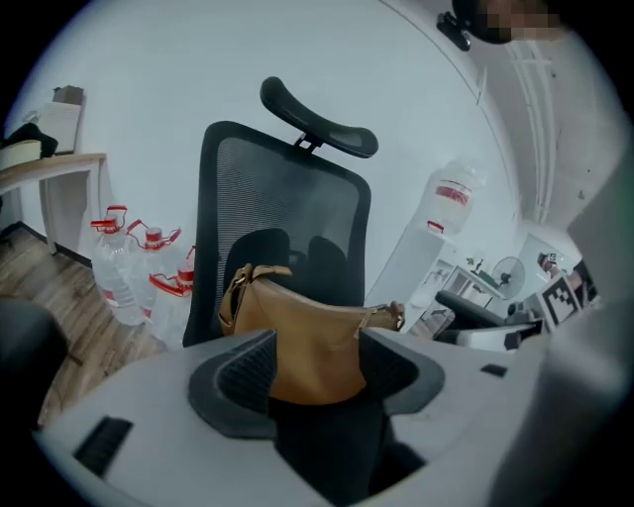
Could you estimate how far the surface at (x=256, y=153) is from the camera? 328 mm.
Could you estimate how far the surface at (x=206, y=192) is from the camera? 257 mm.
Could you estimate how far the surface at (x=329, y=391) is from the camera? 201 mm.
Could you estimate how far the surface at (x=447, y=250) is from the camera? 645 mm.
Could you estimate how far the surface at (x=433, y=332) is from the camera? 1324 mm.
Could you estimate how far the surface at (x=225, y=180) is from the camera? 282 mm.
